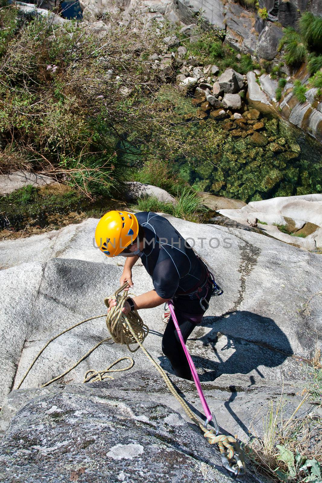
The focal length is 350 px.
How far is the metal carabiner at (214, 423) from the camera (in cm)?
191.5
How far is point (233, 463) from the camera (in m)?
1.637
